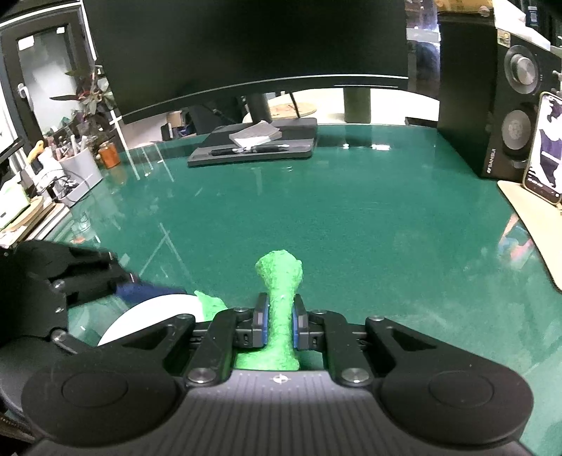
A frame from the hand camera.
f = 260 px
The distance from the camera to the surface at (429, 172) is 32.3cm.
The distance from the camera to the bright green scrub cloth at (281, 298) comes out to 12.7cm.
The distance between the lens and the monitor at (246, 52) is 32.1cm.
A string stretched from the bright green scrub cloth at (281, 298) to the monitor at (246, 52) would measure 36.7cm.
